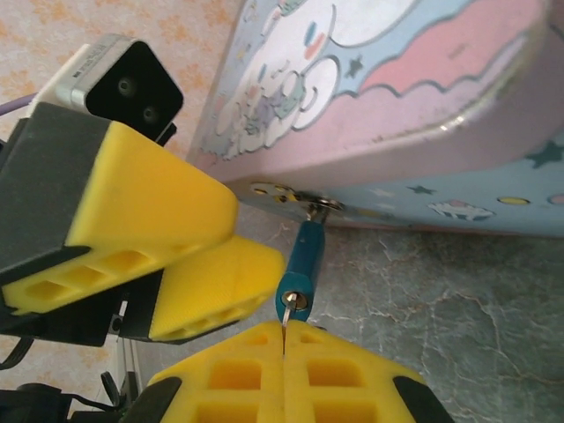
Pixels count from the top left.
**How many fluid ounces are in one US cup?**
There are 8 US fluid ounces in one US cup.

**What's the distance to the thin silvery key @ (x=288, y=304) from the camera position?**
10.2 cm.

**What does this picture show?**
Yellow and black robot grippers are working at a small teal padlock on a pastel box with cartoon designs, above a grey marbled surface.

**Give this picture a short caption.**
Robot unlocking a pastel box

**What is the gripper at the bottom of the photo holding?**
A thin silvery key

